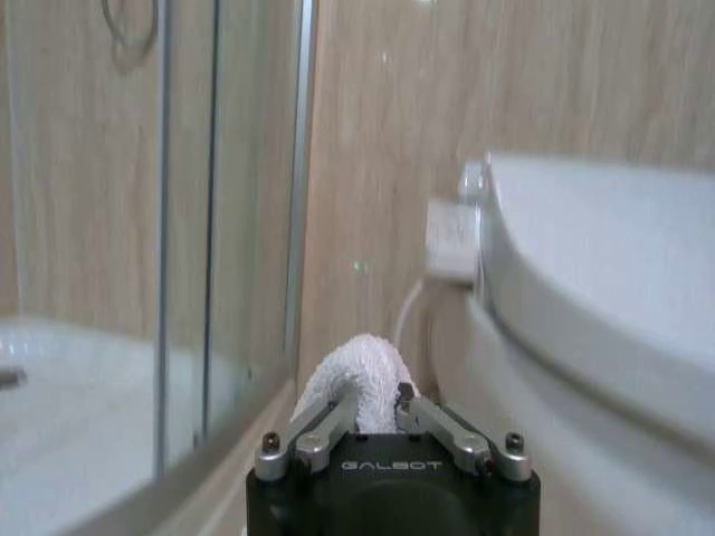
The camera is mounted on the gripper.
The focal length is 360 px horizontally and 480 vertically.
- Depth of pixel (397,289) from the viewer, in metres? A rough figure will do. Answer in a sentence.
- The distance from the camera to pixel (397,289) is 0.88 metres.
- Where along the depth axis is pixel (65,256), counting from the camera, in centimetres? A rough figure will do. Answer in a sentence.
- Pixel (65,256) lies at roughly 97 centimetres from the camera.
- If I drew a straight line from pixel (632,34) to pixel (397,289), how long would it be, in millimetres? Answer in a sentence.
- In the real scene, pixel (632,34) and pixel (397,289) are separated by 647 millimetres, point to point.
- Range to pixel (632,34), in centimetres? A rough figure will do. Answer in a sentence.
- Pixel (632,34) lies at roughly 77 centimetres from the camera.
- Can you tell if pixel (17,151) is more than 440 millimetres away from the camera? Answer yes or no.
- yes
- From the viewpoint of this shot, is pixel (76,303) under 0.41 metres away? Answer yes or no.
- no
